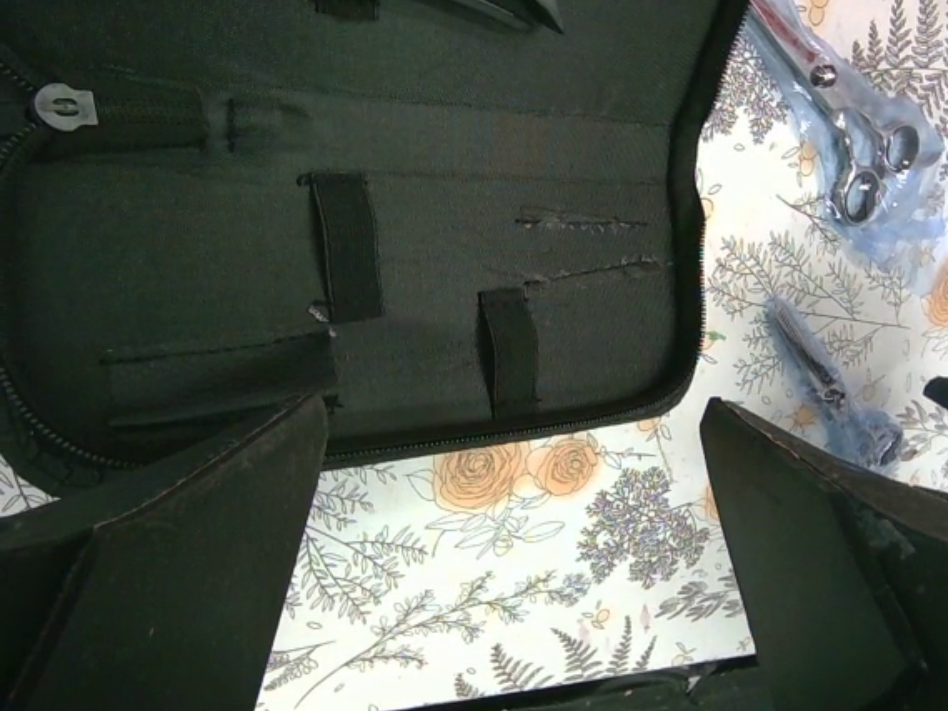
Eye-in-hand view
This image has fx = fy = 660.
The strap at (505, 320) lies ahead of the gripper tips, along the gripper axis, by 56 mm.
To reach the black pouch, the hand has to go left.
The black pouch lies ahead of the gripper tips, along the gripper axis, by 73 mm.
